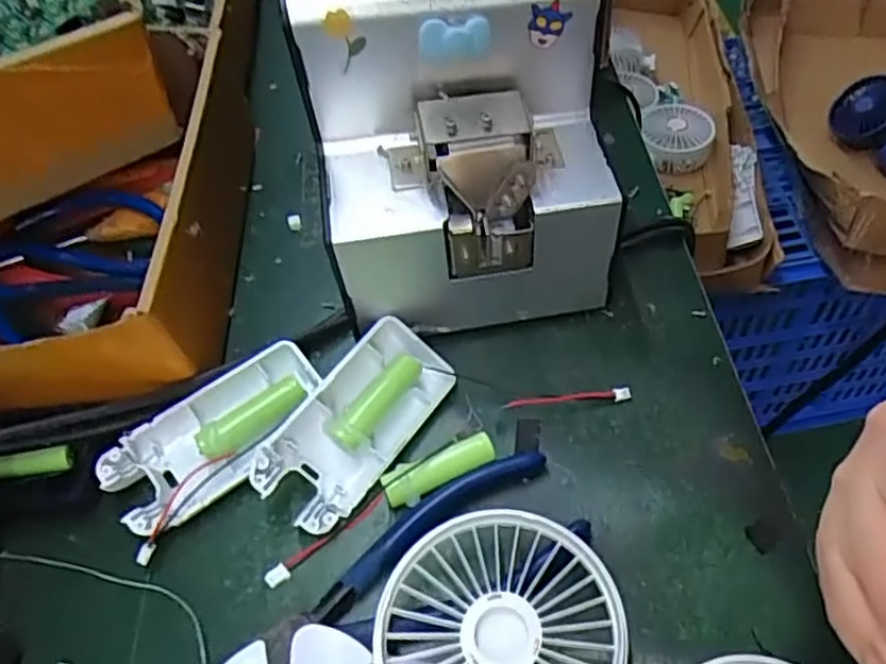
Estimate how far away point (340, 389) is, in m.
0.295
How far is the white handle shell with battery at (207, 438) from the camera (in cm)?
30.8
